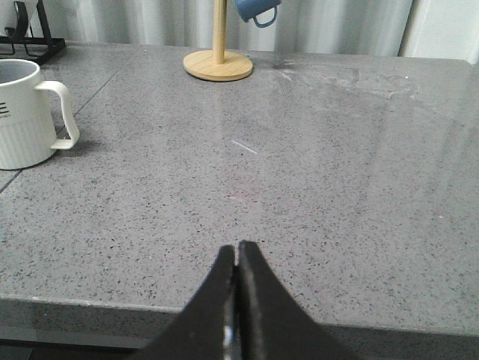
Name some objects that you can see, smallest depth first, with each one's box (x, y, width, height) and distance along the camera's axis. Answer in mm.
white mug: [0, 59, 79, 111]; 386 mm
wooden mug stand: [183, 0, 70, 82]; 664 mm
black metal rack: [0, 0, 66, 64]; 731 mm

